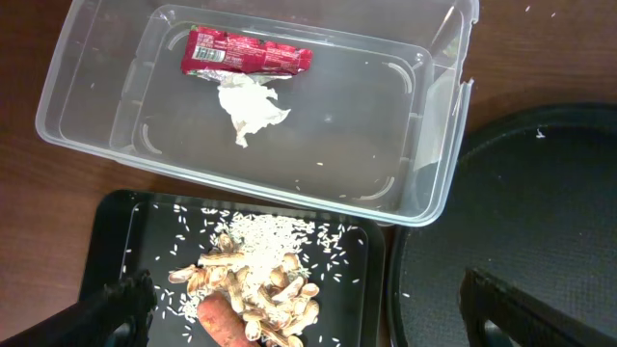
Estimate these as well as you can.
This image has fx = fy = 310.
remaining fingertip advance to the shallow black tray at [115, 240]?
185 millimeters from the fingertips.
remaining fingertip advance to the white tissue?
225 millimeters from the fingertips.
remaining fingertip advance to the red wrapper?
291 millimeters from the fingertips.
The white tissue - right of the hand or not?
No
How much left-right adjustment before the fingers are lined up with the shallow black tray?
Probably 199 millimeters to the left.
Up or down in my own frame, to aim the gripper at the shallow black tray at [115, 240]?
In the gripper's frame, the vertical direction toward the shallow black tray at [115, 240] is down.
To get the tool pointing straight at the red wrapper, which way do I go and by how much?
Shift 69 millimeters to the left and 41 millimeters up.
